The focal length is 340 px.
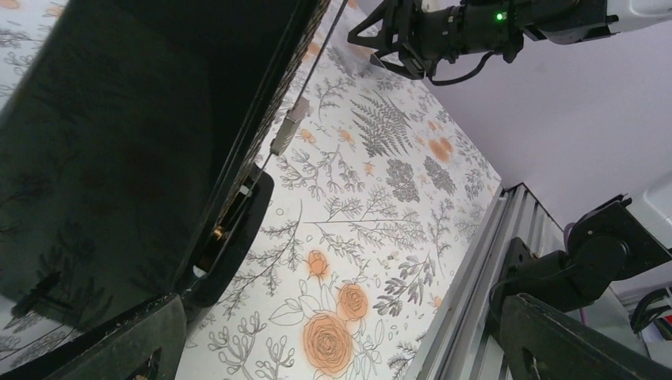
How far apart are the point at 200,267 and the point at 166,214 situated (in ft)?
0.130

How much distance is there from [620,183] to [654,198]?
1.140 ft

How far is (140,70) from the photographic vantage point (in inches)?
3.13

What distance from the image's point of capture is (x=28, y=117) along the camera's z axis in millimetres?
88

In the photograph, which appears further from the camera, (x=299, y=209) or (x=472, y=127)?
(x=472, y=127)

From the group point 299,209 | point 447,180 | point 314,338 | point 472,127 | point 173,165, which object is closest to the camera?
point 173,165

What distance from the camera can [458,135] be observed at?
1.942ft

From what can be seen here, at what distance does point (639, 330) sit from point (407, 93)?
55.0 cm

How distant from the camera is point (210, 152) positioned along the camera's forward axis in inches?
3.62

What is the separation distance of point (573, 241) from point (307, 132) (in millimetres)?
286

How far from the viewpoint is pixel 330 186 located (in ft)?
1.035

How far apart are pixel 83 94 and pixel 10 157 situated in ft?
0.117

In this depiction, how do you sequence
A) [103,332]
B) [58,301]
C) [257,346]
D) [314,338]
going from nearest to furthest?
[103,332] < [58,301] < [257,346] < [314,338]

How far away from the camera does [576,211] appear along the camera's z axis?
62.9cm

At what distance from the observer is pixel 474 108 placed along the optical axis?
2.140ft

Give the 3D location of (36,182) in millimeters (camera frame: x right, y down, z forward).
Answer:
(-90, -2, 101)

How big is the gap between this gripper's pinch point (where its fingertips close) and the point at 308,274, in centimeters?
15.7

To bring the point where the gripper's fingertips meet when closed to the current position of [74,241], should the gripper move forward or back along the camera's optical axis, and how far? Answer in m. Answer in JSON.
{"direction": "forward", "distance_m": 0.022}

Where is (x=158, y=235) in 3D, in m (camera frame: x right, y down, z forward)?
(-0.059, 0.015, 0.112)

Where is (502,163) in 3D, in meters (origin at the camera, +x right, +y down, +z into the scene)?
(0.320, -0.050, 0.664)

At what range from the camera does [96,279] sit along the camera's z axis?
0.129 meters

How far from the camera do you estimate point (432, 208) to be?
0.404m

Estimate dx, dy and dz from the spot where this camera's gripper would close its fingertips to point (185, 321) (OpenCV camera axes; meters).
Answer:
(-0.045, 0.004, 0.002)

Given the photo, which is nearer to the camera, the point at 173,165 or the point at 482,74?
the point at 173,165

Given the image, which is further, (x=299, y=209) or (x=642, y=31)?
(x=642, y=31)

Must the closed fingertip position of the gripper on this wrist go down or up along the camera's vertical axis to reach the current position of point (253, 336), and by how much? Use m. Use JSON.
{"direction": "down", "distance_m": 0.052}
